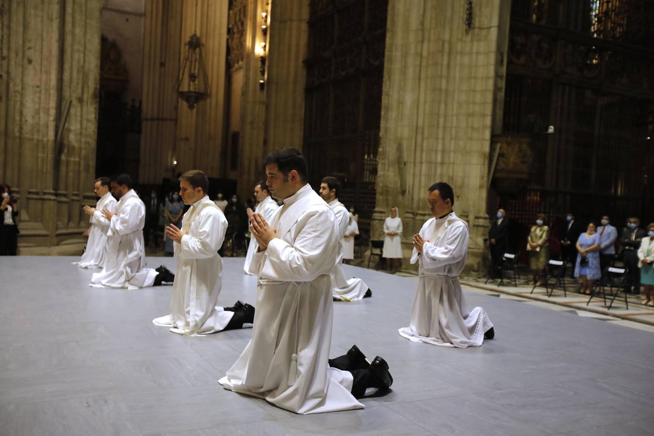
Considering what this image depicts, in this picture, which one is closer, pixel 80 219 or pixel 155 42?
pixel 80 219

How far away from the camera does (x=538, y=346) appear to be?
6.59m

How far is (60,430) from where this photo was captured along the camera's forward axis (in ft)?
11.6

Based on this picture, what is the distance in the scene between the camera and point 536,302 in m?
10.5

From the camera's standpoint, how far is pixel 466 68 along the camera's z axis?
46.9ft

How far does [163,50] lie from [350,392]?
24.8m

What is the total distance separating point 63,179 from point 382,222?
25.4 feet

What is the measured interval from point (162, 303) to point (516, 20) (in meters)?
11.8

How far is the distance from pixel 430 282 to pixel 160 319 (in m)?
3.00

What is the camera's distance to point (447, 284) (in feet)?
21.4

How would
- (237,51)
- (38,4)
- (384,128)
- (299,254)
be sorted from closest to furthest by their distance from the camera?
(299,254) < (38,4) < (384,128) < (237,51)

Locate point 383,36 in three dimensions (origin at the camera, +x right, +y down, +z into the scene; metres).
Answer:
(1.62, -5.18, 17.09)

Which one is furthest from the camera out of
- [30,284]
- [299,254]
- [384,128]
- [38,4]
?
[384,128]

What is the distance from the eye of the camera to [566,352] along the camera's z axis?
6.36m

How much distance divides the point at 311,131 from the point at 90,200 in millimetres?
8808

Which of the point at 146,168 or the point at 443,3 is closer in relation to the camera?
the point at 443,3

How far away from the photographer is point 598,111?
16.6 metres

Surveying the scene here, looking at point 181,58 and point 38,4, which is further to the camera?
point 181,58

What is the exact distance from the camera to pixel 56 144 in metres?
13.5

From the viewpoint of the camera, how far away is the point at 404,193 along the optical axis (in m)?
15.1

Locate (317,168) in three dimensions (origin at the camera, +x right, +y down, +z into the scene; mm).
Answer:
(-338, -1692, 20453)

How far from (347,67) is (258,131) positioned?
4.61m

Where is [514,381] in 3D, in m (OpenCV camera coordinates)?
(1.61, 1.41, 5.16)
